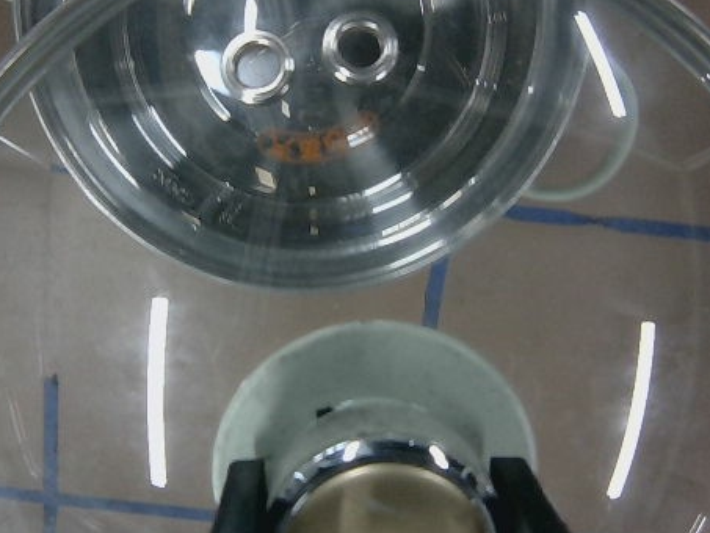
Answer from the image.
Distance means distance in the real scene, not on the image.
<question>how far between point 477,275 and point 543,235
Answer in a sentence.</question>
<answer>The distance is about 48 mm.</answer>
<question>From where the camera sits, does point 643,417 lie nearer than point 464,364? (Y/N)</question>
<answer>N</answer>
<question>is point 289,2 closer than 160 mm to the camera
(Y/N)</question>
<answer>N</answer>
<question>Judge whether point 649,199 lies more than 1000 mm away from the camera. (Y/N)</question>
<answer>N</answer>
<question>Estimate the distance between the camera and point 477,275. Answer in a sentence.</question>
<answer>I'd say 469 mm.</answer>
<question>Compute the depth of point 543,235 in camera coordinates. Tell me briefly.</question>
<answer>About 463 mm from the camera.</answer>
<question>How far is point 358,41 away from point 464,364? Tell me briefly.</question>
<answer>~251 mm</answer>
